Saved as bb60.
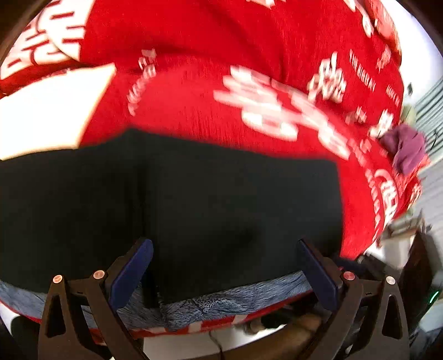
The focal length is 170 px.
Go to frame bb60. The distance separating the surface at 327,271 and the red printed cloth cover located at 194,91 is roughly 317 millimeters.
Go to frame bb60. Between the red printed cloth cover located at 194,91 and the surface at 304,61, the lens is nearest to the red printed cloth cover located at 194,91.
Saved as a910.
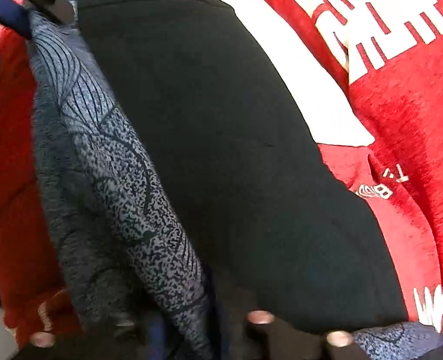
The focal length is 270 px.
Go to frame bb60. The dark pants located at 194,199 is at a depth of 146 millimeters.
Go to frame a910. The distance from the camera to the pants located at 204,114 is 144 millimeters.
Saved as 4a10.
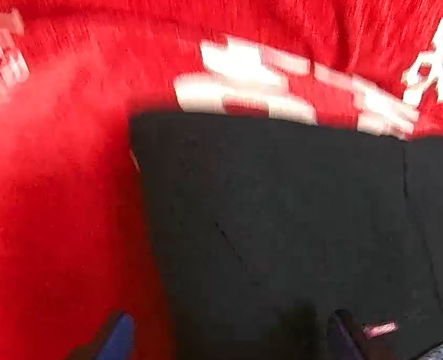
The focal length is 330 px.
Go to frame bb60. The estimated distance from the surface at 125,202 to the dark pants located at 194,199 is 62 millimeters.
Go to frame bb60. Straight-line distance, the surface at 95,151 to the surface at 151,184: 76 millimeters.
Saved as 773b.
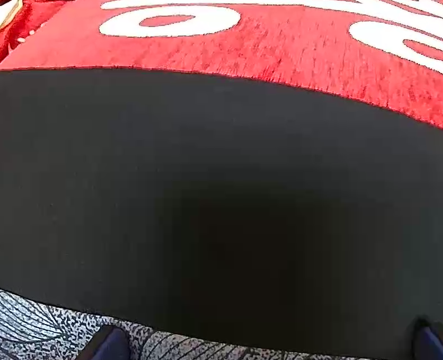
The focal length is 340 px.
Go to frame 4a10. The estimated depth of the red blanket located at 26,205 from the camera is 188 millimeters.
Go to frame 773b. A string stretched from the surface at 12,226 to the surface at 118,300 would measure 66 millimeters.
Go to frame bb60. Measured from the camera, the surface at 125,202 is 133 millimeters away.
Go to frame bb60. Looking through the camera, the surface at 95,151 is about 138 millimeters away.
